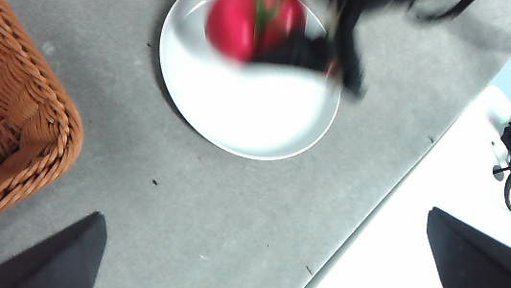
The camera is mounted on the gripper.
Q: Viewed in portrait after an anticlockwise quarter-turn, does the woven basket at (18, 135) lie toward the bottom or top?
Options: top | bottom
A: bottom
Q: Say someone nudges the woven basket at (18, 135) straight toward the middle of the picture. Would it slide left or right?
Options: right | left
A: right
